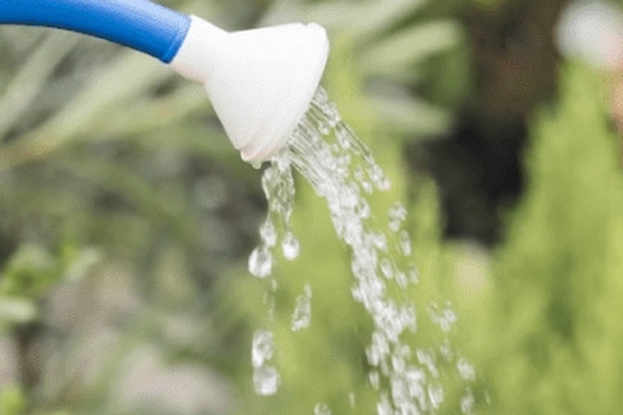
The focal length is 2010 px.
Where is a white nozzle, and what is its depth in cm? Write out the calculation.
Location: (256, 79)
Edges: (184, 45), (308, 103)
Apparent size = √((308 − 184)² + (103 − 45)²) = 137 px
Real size ≈ 5.9 cm
Depth = focal length × real size / apparent size = 2010 × 5.9 / 137 = 86.6 cm
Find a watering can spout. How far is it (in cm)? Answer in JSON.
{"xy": [82, 5], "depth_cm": 85.0}
